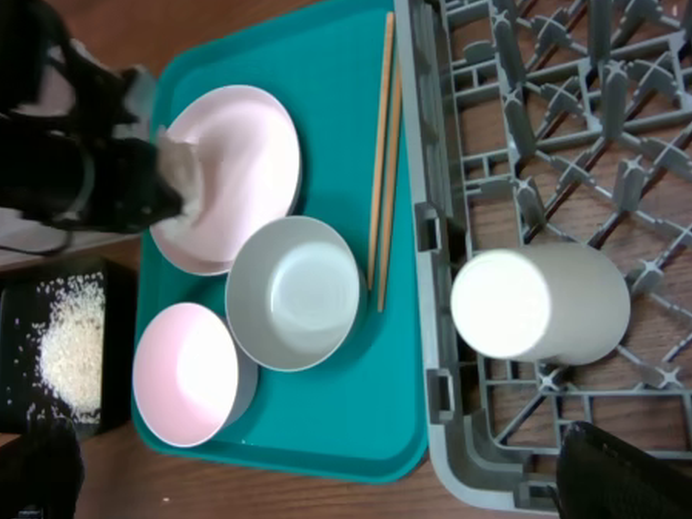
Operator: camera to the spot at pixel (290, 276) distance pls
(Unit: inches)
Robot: Around 17.1 inches.
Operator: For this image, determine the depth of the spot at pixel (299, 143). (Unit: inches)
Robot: Around 17.1 inches.
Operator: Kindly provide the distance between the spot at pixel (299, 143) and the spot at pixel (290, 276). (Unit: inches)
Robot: Around 4.6 inches.
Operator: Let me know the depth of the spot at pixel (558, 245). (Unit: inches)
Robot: Around 11.3 inches.
